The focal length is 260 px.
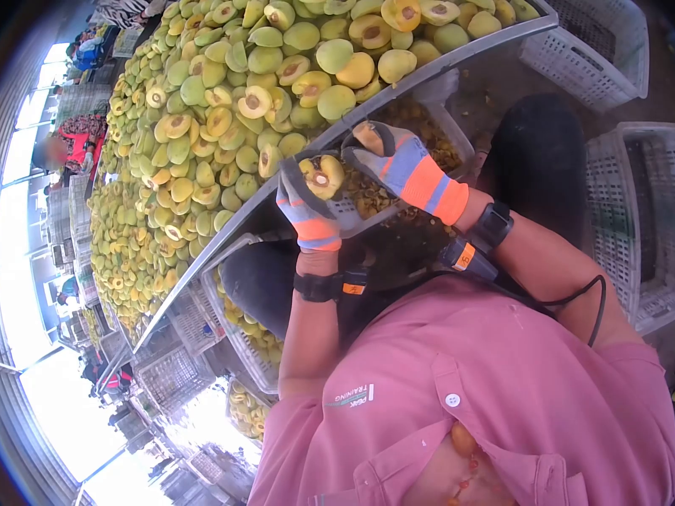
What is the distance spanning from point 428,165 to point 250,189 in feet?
1.180

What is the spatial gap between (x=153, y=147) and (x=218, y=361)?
4.950 feet

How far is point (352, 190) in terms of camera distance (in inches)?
28.61

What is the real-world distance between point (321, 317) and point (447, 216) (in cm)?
21.4

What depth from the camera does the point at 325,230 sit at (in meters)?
0.318

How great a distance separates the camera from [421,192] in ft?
0.852

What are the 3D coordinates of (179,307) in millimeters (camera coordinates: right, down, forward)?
(-862, 277, 1198)

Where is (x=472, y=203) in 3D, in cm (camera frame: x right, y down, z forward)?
(14.3, -5.5, 24.7)

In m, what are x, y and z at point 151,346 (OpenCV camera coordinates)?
(-2.008, 0.941, 2.103)

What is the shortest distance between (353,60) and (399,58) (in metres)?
0.067

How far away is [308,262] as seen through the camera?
34.0 centimetres

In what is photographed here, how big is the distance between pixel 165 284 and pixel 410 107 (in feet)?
2.929

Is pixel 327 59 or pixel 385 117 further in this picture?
pixel 385 117

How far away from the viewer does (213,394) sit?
1.851 metres

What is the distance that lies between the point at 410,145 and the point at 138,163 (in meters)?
0.629

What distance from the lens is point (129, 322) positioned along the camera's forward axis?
1157 millimetres

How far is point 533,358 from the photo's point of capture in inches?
5.63

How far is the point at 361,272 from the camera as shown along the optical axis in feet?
1.122

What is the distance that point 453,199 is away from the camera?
253 mm
